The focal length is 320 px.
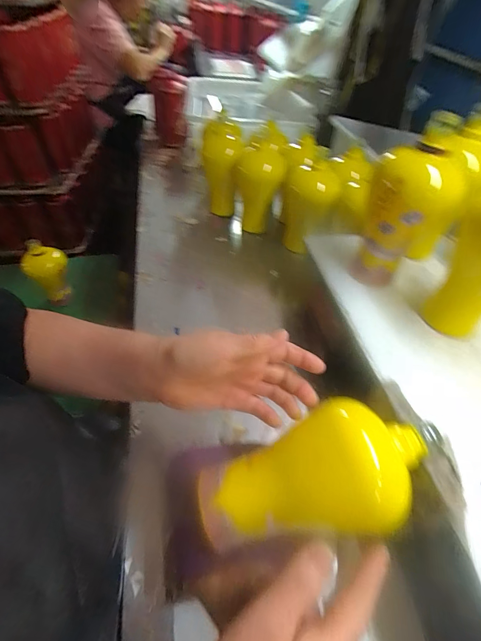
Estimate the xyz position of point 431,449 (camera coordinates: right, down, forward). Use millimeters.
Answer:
(161, 109, 265)

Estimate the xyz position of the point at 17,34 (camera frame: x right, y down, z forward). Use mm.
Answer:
(-516, -664, 741)

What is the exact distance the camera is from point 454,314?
1.332 feet

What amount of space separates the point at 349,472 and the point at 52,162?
3.746ft

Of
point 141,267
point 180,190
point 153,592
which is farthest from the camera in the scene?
point 180,190

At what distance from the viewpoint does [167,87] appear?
0.887 metres

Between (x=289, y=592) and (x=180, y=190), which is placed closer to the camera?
(x=289, y=592)

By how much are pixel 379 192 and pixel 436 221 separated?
74 millimetres

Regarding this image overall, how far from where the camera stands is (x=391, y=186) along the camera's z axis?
0.368m

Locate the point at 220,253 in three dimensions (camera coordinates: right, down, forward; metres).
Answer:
(-0.044, -0.148, 0.700)

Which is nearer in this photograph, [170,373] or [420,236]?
[170,373]

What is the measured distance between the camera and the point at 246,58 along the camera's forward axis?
1162mm

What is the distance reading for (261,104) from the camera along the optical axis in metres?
1.031

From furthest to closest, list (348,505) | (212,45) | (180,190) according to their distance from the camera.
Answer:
(212,45)
(180,190)
(348,505)

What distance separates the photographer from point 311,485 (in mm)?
259

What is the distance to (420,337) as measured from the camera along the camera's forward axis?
41.4 cm

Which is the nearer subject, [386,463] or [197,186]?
[386,463]

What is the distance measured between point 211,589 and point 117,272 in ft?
3.671

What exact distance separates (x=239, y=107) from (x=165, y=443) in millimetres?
1183

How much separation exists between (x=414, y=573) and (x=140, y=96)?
1506 mm

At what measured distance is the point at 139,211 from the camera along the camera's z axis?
0.782 meters

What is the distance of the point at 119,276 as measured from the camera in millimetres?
1182

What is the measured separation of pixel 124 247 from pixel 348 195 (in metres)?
0.909
